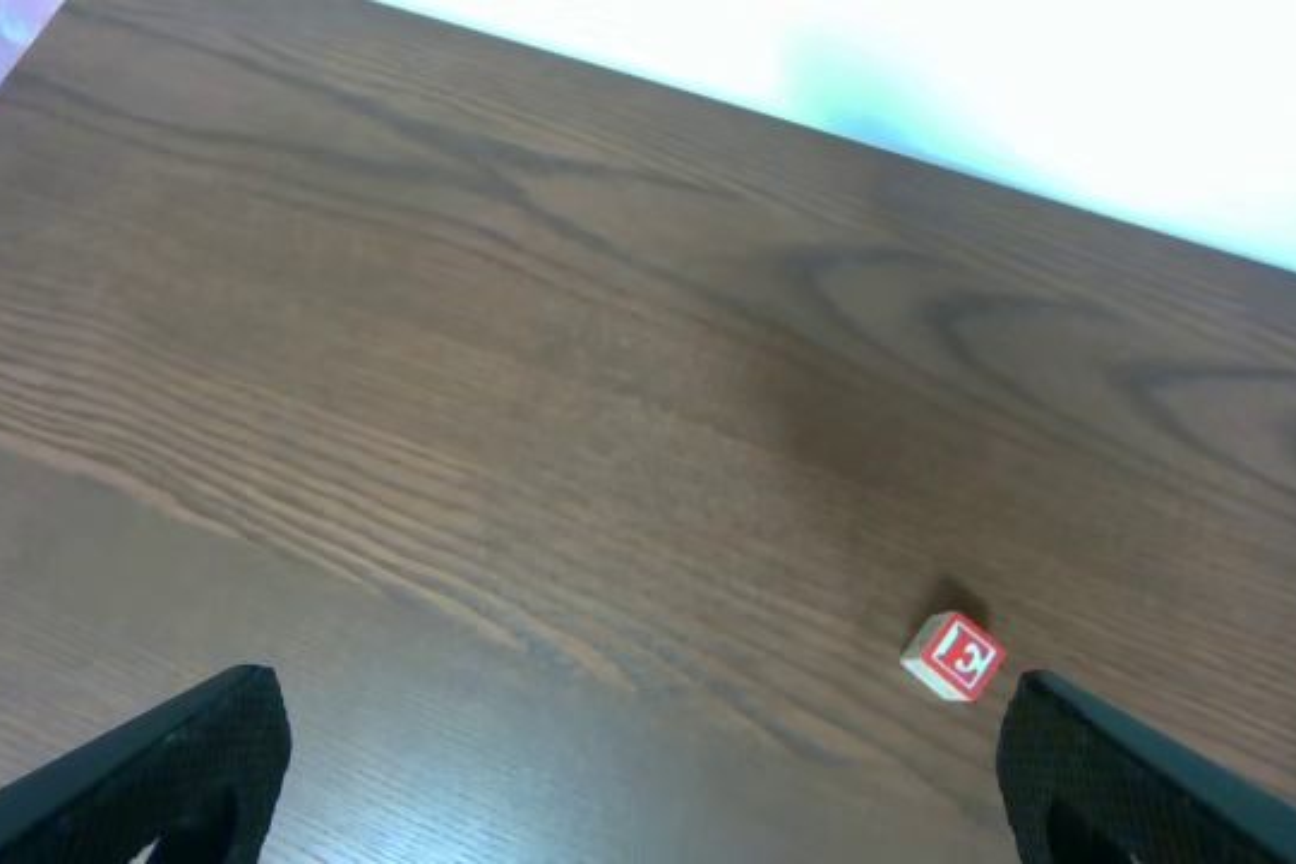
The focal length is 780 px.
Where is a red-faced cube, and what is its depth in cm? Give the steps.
Position in the image: (954, 656)
Edges: (929, 687), (977, 627)
Size in pixels = sqrt((977 - 929)**2 + (687 - 627)**2) = 77 px
Real size ~ 3.6 cm
Depth = focal length * real size / size in pixels = 780 * 3.6 / 77 = 36.5 cm
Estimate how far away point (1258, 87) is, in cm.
39.5
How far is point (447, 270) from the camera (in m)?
0.456
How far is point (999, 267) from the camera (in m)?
0.459
